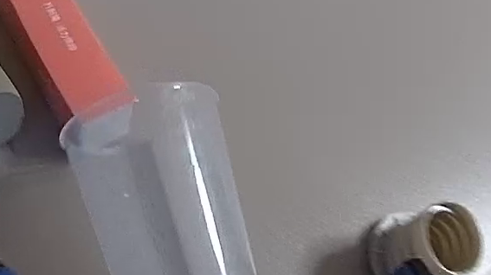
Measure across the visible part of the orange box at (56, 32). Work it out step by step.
Actual span ≈ 2.1 cm
Edges: (22, 52), (85, 17)
Apparent span = √((85 − 22)² + (52 − 17)²) = 72 px
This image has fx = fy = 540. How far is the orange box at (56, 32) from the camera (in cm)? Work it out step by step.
Distance = focal length × actual span / apparent span = 540 × 2.1 / 72 = 15.8 cm
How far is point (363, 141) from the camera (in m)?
0.19
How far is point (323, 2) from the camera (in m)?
0.21
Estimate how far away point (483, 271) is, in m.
0.17
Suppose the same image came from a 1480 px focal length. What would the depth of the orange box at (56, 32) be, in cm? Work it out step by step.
Distance = focal length × actual span / apparent span = 1480 × 2.1 / 72 = 43.2 cm
